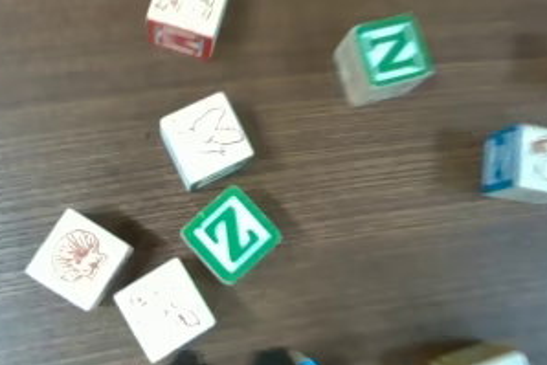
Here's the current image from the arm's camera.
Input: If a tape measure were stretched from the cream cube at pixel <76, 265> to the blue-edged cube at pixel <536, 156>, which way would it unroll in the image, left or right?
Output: right
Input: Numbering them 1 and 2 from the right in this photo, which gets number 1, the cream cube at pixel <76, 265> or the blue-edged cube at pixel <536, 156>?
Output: the blue-edged cube
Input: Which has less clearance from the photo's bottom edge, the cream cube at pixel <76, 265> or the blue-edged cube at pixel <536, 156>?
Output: the cream cube
